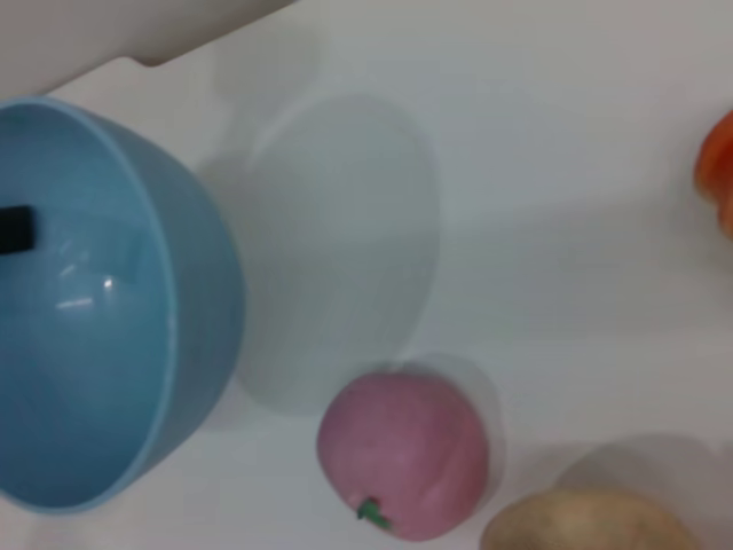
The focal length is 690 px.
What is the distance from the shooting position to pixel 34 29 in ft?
1.559

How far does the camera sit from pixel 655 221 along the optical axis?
248mm

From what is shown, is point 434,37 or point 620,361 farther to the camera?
point 434,37

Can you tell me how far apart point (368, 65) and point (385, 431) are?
19.9cm

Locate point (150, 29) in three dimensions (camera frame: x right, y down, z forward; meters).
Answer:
(-0.151, -0.167, 0.474)

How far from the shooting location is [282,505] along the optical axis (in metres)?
0.324

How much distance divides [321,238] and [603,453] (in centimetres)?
17.1

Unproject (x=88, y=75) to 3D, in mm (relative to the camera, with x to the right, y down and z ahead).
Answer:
(-217, -153, 532)

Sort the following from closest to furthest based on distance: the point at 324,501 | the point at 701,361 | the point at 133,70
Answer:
the point at 701,361, the point at 324,501, the point at 133,70

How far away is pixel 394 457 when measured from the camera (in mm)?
238

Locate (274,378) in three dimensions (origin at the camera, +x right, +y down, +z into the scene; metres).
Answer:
(-0.050, 0.051, 0.345)

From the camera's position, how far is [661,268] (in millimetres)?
243

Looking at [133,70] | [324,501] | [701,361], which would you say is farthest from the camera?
[133,70]

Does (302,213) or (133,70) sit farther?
(133,70)

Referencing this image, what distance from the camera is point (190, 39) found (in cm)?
48.3

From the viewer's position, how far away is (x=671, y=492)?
22.5cm

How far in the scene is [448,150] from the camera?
12.30 inches

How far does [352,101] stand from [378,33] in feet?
0.120

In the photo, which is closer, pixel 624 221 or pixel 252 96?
pixel 624 221

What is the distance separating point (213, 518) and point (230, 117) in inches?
8.96

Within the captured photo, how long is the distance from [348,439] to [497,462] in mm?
59

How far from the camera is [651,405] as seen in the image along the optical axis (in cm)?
23.5

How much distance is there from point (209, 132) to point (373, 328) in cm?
18.9
